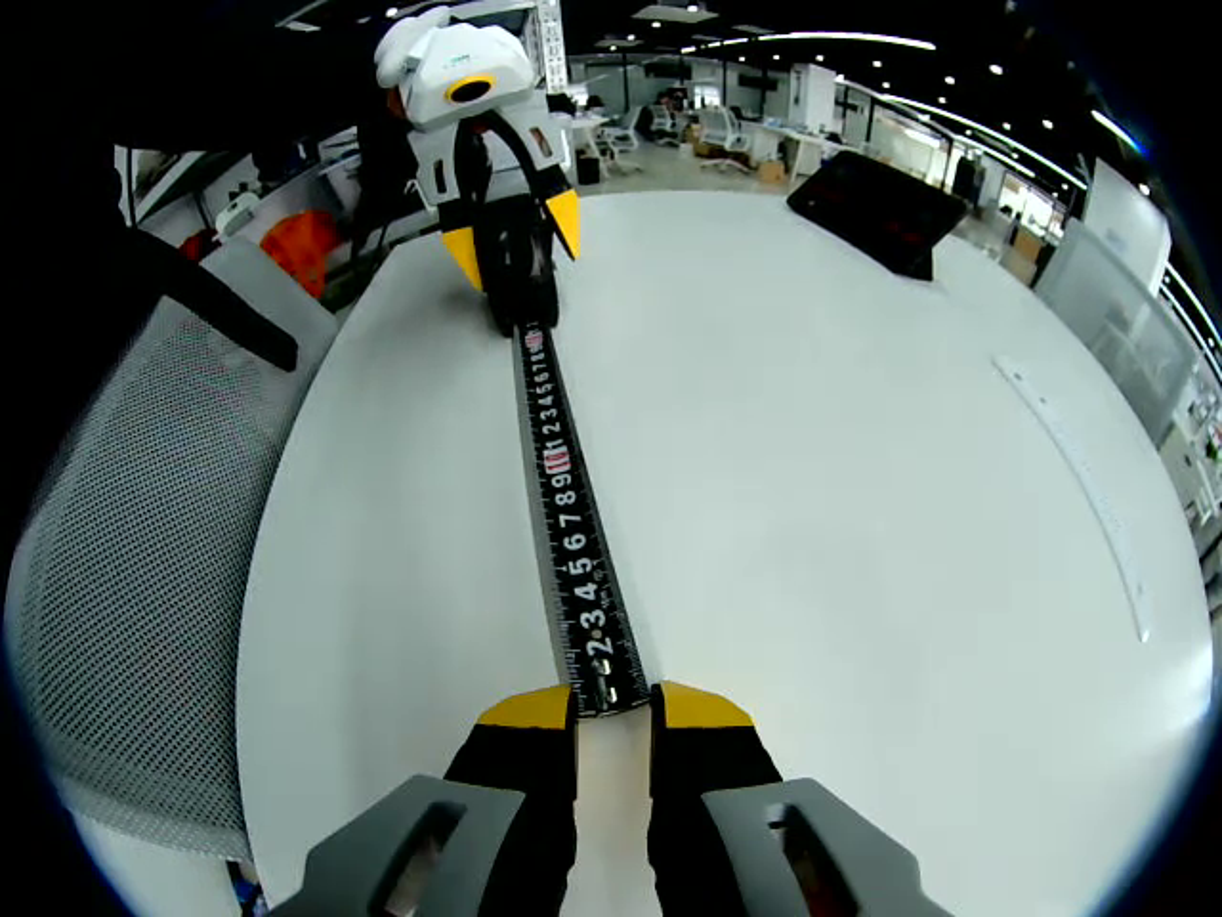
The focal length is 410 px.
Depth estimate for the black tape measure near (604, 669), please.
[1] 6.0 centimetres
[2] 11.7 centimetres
[2]
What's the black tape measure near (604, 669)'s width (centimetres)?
2.4 centimetres
